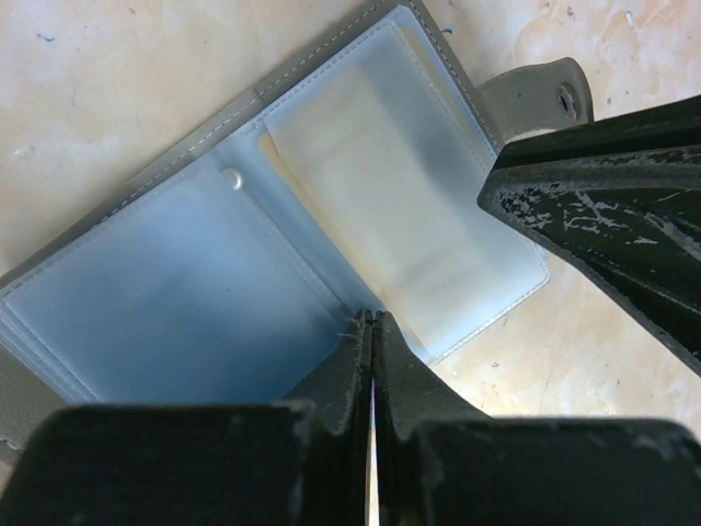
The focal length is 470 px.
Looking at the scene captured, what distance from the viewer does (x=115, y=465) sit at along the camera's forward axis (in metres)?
0.03

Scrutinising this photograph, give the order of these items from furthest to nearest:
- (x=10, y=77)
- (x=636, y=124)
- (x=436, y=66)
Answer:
(x=436, y=66), (x=10, y=77), (x=636, y=124)

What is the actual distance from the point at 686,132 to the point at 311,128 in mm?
89

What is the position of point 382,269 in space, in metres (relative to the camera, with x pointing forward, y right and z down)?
(0.147, 0.010, 0.002)

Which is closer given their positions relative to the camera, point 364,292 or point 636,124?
point 636,124

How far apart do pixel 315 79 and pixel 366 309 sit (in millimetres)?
68

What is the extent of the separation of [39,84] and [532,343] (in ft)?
0.59

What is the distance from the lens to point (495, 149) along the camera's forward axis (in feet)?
0.51

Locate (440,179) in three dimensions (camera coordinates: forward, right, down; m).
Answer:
(0.147, 0.028, -0.026)

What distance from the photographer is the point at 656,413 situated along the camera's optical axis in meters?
0.22

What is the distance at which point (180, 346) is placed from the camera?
0.11 meters

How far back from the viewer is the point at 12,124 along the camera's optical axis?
116 mm

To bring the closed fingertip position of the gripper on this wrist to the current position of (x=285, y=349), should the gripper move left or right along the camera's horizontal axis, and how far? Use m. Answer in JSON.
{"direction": "left", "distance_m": 0.025}

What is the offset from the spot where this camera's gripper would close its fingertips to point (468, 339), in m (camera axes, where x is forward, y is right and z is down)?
(0.018, 0.035, 0.008)

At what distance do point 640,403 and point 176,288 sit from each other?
212 millimetres

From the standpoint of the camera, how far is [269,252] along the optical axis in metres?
0.13

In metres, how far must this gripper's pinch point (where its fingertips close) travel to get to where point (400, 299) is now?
0.01

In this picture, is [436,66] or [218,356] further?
[436,66]

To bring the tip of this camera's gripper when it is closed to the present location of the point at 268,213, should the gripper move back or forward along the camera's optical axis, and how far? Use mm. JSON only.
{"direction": "back", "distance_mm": 18}

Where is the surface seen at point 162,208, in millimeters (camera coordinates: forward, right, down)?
(113, -44, -13)

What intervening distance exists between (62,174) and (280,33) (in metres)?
0.07

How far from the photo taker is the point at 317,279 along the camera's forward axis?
0.14 m

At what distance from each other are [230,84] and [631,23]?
0.512ft

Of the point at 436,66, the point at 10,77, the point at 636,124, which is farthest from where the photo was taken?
the point at 436,66

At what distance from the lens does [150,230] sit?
11.1 centimetres

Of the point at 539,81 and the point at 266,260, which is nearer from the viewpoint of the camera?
the point at 266,260

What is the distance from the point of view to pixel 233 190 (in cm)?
12.6
